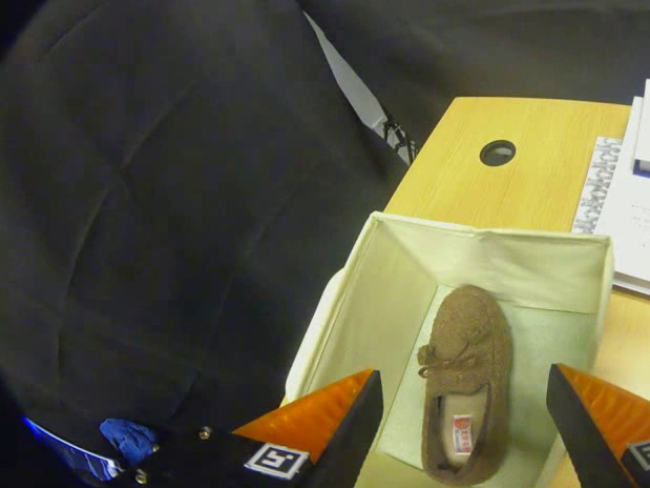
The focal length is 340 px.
* **the spot at (476, 179) vs the spot at (468, 480) nearer:** spot at (468, 480)
* **the spot at (538, 454) distance from viewpoint (millimeters):** 230
* **the open cream fabric storage box located at (370, 286) camera depth (millimeters):** 296
* **est. distance the open cream fabric storage box located at (370, 286) to the spot at (424, 240) (millimeters):** 66
* **the spot at (619, 125) vs the spot at (330, 369) closest:** spot at (330, 369)
* **camera range to the spot at (561, 324) (millimeters):** 276
* **the spot at (476, 179) → the spot at (561, 324) length (millimeters):** 277
* **the spot at (424, 240) camera range (millimeters):** 280
